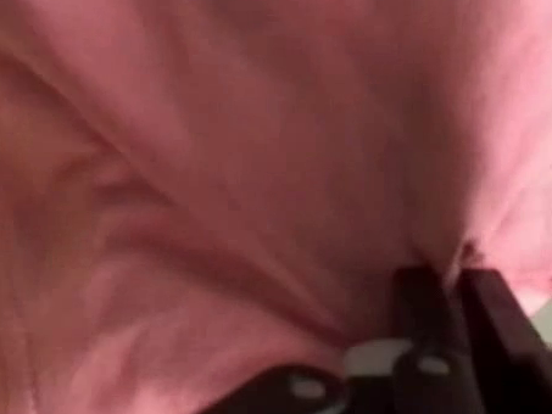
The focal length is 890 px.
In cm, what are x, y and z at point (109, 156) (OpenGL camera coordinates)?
(-3.6, 1.1, -19.2)

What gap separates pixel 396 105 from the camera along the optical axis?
167 millimetres

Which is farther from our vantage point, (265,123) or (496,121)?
(265,123)

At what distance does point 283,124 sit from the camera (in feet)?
0.579

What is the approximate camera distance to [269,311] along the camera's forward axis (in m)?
0.178

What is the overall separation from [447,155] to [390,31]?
0.026 meters

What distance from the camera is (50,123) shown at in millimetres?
195

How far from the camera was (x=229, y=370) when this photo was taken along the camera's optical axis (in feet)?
0.576

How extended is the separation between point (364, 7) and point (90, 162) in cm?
6.8

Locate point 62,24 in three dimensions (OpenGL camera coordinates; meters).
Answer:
(-0.043, 0.037, -0.182)

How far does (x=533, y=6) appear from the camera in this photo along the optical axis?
0.156 m

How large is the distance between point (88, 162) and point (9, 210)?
2.4 cm

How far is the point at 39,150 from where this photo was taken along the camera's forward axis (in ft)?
0.649

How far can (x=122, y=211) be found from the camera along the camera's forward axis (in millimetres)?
188

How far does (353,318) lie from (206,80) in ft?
0.183

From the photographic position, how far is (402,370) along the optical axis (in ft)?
0.418

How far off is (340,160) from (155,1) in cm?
5.0

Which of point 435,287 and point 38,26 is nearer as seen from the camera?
point 435,287

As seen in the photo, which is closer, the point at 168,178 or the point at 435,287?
the point at 435,287

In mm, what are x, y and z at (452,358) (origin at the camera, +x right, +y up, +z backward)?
(26, -22, -130)
